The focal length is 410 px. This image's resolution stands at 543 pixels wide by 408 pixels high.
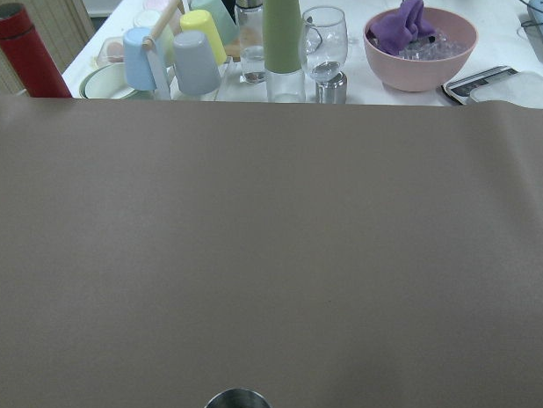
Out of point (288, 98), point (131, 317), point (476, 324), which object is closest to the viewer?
point (476, 324)

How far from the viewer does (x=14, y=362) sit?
15.18 inches

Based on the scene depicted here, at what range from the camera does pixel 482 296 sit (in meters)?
0.407

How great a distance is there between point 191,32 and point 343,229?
511 millimetres

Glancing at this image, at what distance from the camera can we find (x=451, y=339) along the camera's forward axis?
0.376 meters

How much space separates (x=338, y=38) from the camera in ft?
2.239

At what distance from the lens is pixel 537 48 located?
0.955 m

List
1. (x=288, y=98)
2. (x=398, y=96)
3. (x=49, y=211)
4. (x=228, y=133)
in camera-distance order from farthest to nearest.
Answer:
1. (x=398, y=96)
2. (x=288, y=98)
3. (x=228, y=133)
4. (x=49, y=211)

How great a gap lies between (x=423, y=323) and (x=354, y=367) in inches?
3.26

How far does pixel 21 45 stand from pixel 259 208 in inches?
18.91

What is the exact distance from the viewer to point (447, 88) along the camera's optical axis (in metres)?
0.823

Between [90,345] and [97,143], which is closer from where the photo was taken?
[90,345]

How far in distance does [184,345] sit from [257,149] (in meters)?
0.318

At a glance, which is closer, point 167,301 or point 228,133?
point 167,301

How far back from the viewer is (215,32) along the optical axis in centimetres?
81.0

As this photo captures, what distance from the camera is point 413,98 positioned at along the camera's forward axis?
84.3 cm

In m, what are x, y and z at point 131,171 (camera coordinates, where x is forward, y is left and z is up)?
(0.594, 0.204, 0.047)

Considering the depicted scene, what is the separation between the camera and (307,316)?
40.3 centimetres

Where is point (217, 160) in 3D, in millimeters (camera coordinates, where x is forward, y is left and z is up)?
(601, 80, 64)

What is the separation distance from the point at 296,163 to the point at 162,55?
1.231 feet

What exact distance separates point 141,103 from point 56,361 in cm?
48.5

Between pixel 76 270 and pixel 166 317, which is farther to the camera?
pixel 76 270

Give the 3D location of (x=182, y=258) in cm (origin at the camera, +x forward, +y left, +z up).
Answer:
(46.8, 10.2, -6.3)
